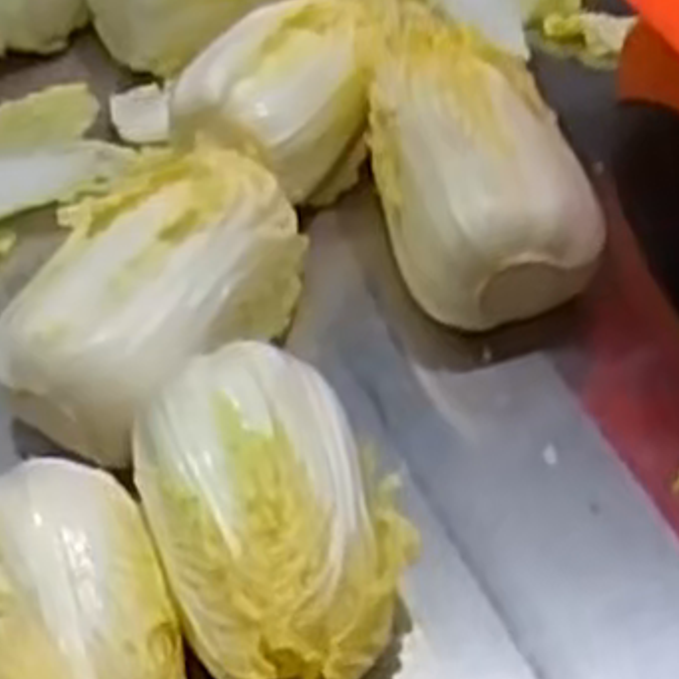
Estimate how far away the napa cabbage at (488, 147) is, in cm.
60.5
